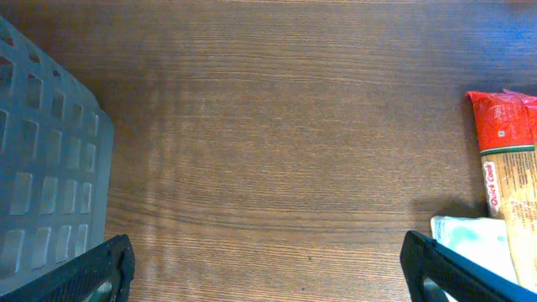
### The pasta pack at pixel column 508, row 143: still ahead of the fingertips after they advance 90 mm in the direction they face? Answer in JSON.
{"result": true}

### the depth at the packet at pixel column 470, row 239? I need it in millimeters. Roughly is fine. Answer in JSON.
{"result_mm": 237}

### Should the end effector go left or right so it's aligned with the pasta pack at pixel column 508, row 143? Answer in JSON.
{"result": "right"}

### Does the packet at pixel column 470, row 239 appear on the left or right relative to the tool tip? Answer in JSON.
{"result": "right"}

